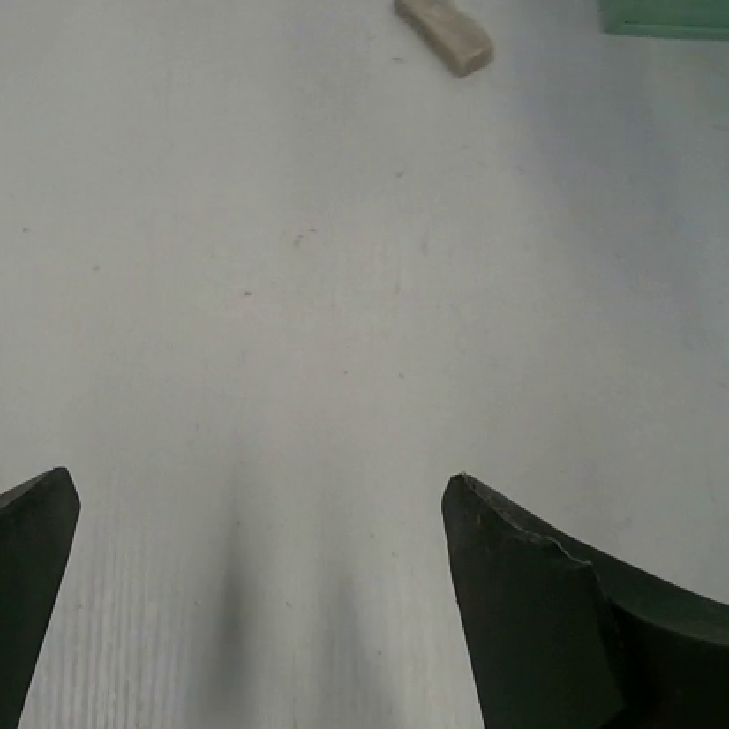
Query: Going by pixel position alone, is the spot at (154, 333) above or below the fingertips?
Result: In the photo, the spot at (154, 333) is above the fingertips.
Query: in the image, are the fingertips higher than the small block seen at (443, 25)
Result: No.
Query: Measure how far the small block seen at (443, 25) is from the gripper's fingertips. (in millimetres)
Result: From the fingertips, the distance to the small block seen at (443, 25) comes to 278 millimetres.
